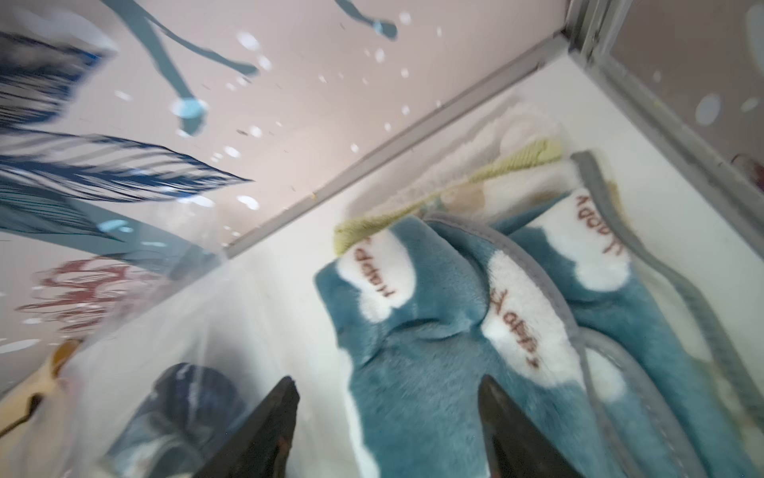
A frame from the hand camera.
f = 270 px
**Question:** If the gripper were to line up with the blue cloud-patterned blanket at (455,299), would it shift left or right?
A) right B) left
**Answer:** A

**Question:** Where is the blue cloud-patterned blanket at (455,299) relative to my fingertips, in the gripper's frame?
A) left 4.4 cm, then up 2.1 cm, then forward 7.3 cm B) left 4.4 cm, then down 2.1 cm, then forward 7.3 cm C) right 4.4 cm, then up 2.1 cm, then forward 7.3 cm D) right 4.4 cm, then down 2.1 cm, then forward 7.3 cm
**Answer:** D

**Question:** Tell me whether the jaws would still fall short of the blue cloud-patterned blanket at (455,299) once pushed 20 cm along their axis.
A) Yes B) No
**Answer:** B

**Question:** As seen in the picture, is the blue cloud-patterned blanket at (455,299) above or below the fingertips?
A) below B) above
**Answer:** B

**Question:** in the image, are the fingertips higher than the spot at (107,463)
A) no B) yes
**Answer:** B

